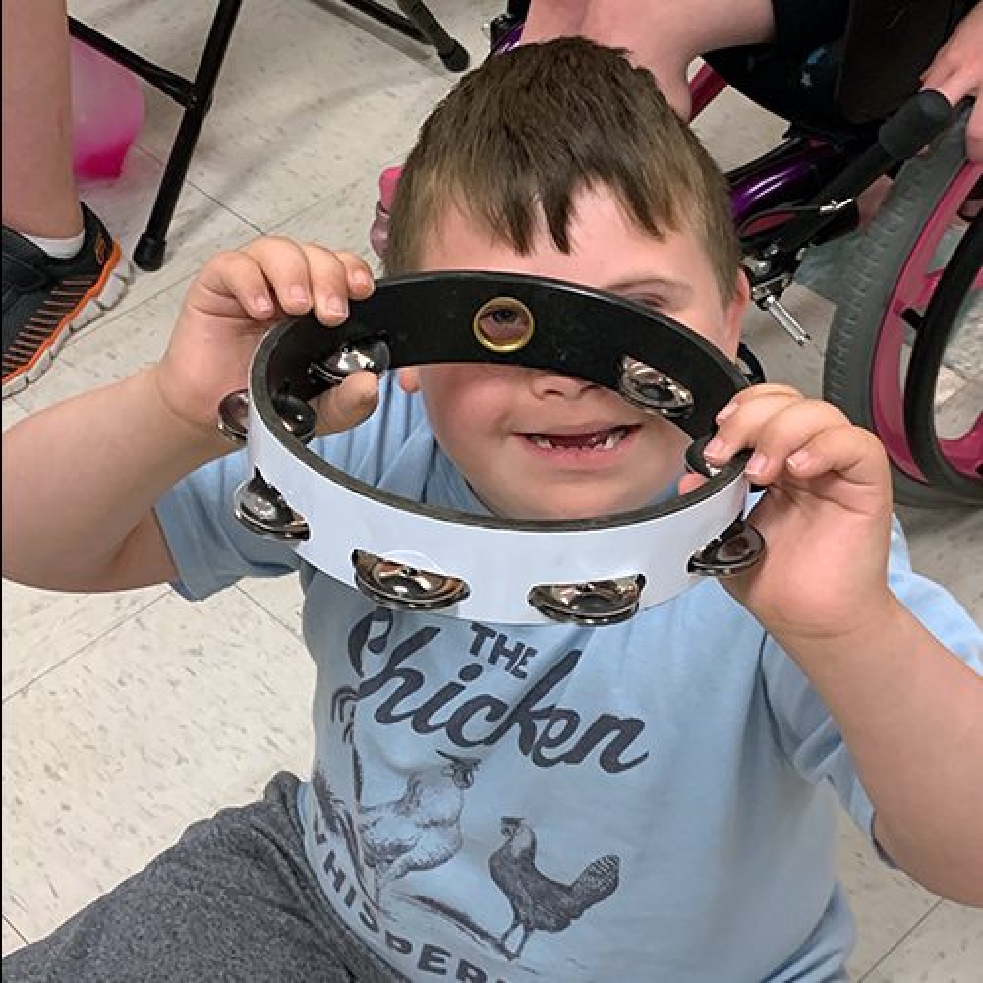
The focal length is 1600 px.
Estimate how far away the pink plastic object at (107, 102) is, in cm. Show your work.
Edge pixels: (77, 39), (80, 183)
Real size ≈ 14.4 cm
Size in the image = √((80 - 77)² + (183 - 39)²) = 144 px
Distance from the camera = focal length × real size / size in the image = 1600 × 14.4 / 144 = 160.0 cm
